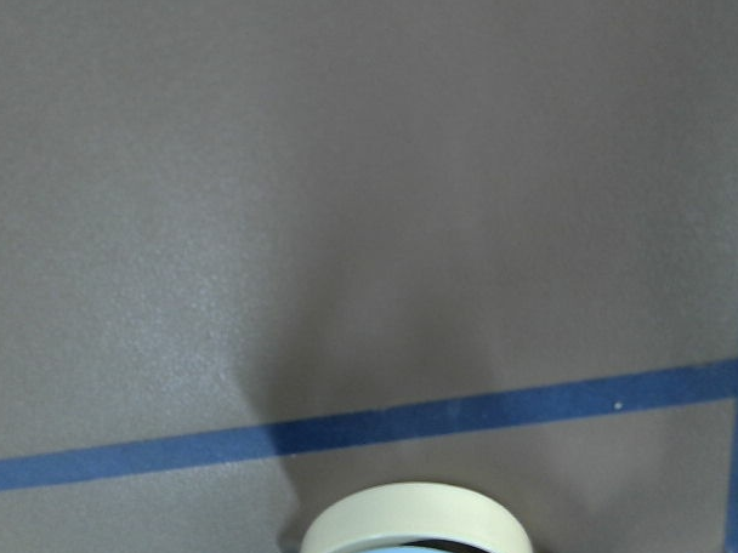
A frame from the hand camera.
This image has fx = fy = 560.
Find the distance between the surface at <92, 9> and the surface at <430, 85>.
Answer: 6.7 cm
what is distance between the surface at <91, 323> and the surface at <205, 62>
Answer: 7.1 cm
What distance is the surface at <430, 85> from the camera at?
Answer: 11.1 cm
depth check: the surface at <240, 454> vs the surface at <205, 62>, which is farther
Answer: The surface at <240, 454>
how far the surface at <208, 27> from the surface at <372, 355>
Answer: 8.0 cm
